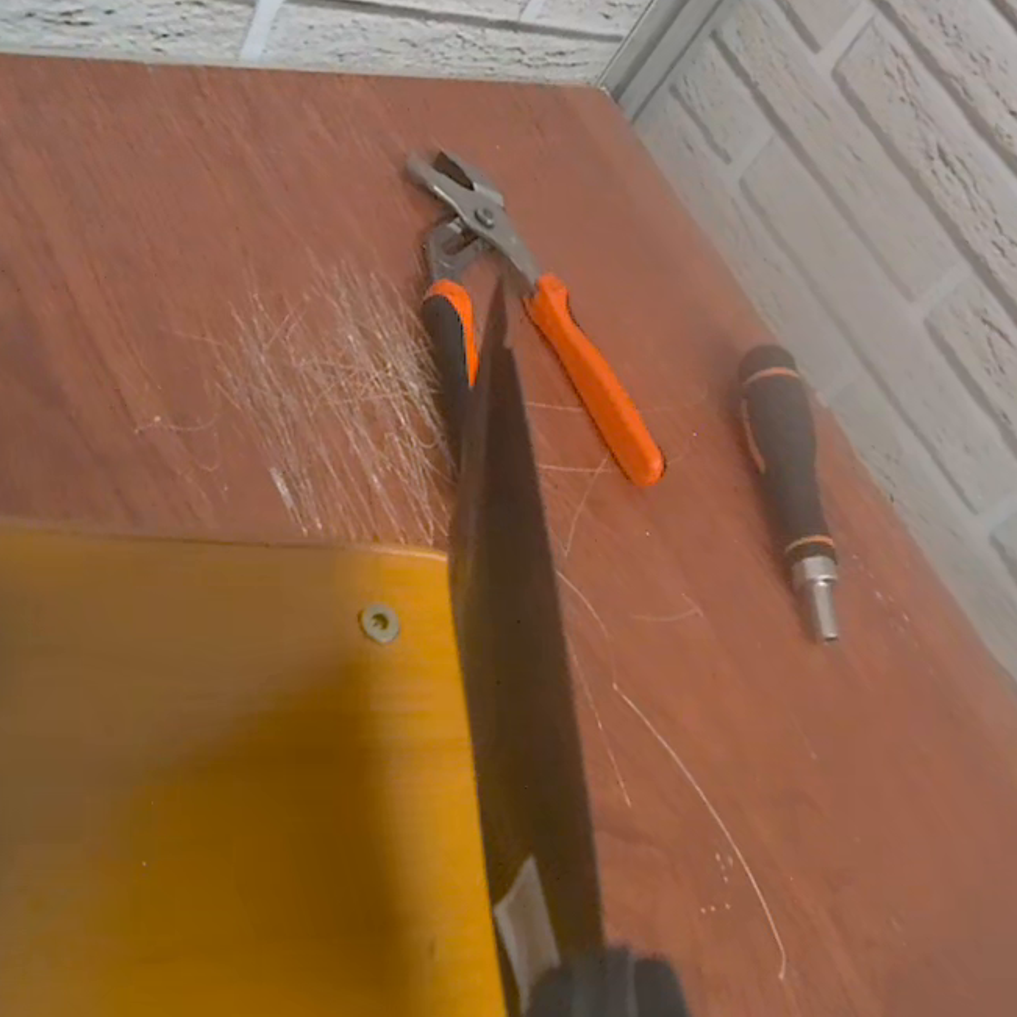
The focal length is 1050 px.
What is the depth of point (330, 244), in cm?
46.1
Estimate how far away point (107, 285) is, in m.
0.384
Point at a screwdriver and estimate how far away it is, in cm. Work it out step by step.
Location: (774, 396)
Opposite edges: (764, 344), (814, 632)
Size in pixels = sqrt((814 - 764)^2 + (632 - 344)^2) = 292 px
Actual size ≈ 14.2 cm
Distance from the camera = focal length * actual size / size in pixels = 1050 * 14.2 / 292 = 51.1 cm
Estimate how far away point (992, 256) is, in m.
0.602
